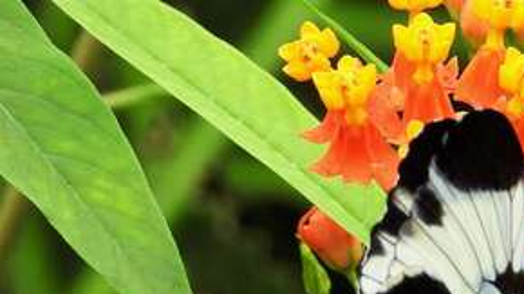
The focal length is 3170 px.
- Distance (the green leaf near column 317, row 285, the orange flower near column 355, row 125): 2.2 cm
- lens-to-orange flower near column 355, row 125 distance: 32.0 cm
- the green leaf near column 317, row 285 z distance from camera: 33.5 cm
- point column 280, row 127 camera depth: 33.2 cm
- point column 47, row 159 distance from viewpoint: 29.8 cm
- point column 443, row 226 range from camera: 31.9 cm
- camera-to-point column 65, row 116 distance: 29.8 cm
